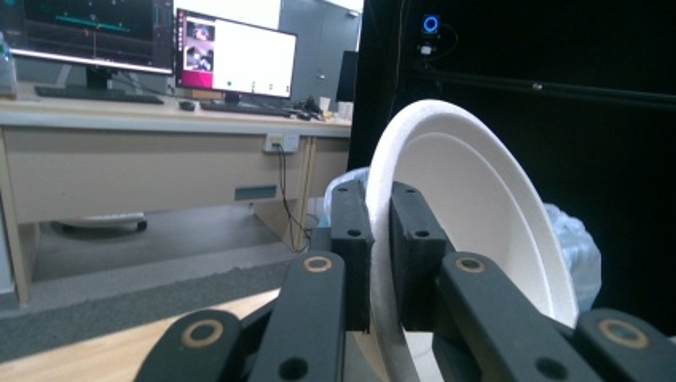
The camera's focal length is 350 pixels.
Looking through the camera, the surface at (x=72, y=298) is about 132.9 cm away.
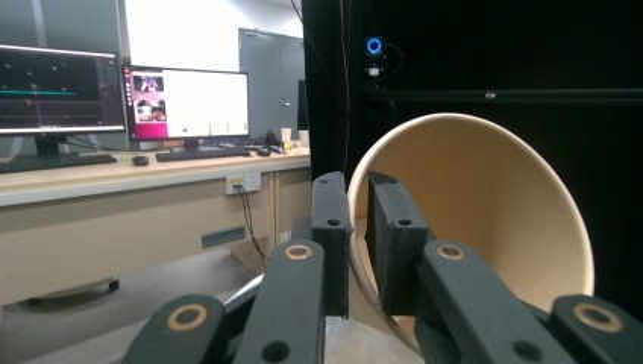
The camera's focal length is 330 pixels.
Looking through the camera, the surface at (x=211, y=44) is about 396.6 cm away.
